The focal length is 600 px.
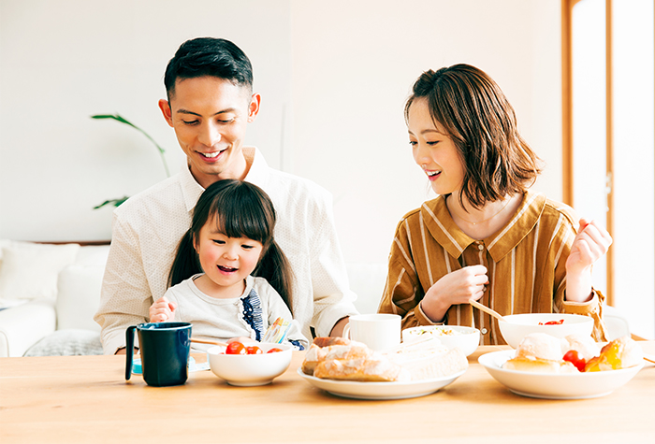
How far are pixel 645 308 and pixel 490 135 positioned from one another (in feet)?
9.01

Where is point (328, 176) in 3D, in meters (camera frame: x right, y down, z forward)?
(0.01, -0.35, 4.59)

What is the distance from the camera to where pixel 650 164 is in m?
3.51

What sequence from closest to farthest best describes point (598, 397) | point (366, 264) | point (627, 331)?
point (598, 397), point (627, 331), point (366, 264)

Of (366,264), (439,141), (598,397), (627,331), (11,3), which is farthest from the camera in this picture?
(11,3)

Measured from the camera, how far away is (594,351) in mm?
833

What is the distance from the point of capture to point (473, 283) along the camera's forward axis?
1.40m

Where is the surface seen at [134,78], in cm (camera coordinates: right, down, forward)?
(-138, -103, 427)

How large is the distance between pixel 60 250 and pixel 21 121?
107 centimetres

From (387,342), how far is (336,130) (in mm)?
3756

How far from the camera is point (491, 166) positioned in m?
1.51

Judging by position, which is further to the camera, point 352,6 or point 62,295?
point 352,6

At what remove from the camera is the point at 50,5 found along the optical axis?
13.9 feet

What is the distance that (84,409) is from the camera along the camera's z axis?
783 mm

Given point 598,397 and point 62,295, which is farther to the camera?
point 62,295

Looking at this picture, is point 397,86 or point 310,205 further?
point 397,86

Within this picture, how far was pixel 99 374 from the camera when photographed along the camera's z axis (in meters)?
1.01

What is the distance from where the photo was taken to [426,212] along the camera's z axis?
1615 mm

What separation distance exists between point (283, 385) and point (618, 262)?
360 cm

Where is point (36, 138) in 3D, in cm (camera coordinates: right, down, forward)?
(-206, -59, 423)

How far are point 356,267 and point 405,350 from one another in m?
1.67

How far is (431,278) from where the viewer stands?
157 centimetres

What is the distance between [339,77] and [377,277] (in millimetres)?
2482
